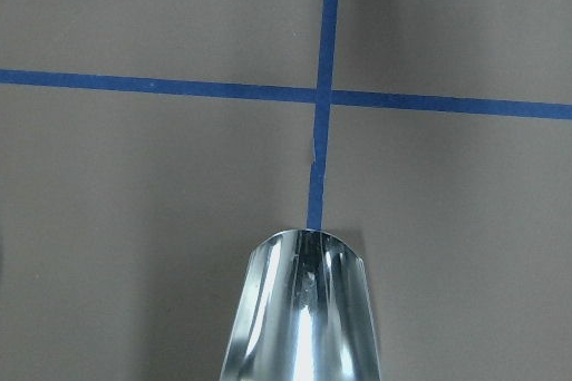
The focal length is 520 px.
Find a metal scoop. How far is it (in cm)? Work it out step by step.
Pixel: (303, 341)
Endpoints: (238, 313), (370, 313)
Size in the image = 370 - 238 = 132 px
Physical size: about 8.4 cm
Depth = focal length * physical size / size in the image = 520 * 8.4 / 132 = 33.1 cm
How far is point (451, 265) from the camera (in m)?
0.340
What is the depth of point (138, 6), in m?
0.363
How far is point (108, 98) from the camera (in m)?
0.361
